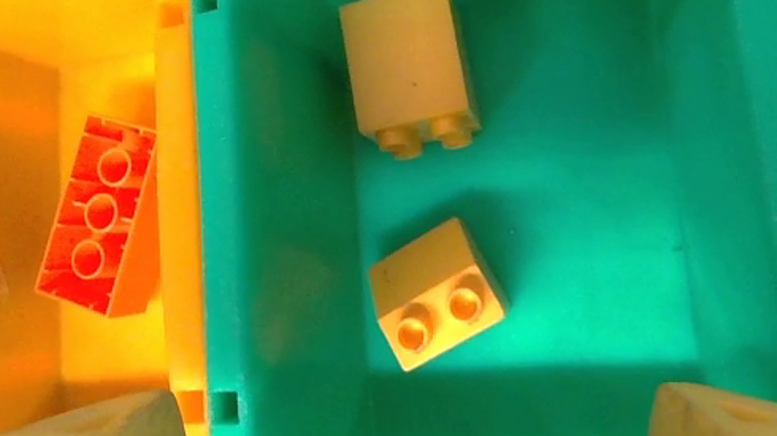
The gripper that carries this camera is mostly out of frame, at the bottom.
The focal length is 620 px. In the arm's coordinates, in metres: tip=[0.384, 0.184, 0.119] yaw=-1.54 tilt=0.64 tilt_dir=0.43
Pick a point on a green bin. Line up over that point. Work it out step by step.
Green bin: pixel (270, 38)
Where the gripper would land: (504, 341)
Offset right in the image ≈ -0.047 m
Offset up in the image ≈ 0.079 m
Image right, in the arm's axes = (cos(yaw), sin(yaw)) = (cos(-1.54), sin(-1.54)) = (0.031, -1.000)
Image up, in the arm's axes = (-sin(yaw), cos(yaw)) = (1.000, 0.031)
Move = offset right × image right + offset up × image up = -0.047 × (0.031, -1.000) + 0.079 × (1.000, 0.031) = (0.078, 0.049) m
New position = tip + move = (0.384, 0.184) + (0.078, 0.049) = (0.462, 0.233) m
Distance to move = √(0.078² + 0.049²) = 0.092 m
Lined up before the move (within 0.02 m)? 0.092 ≥ 0.02, so no
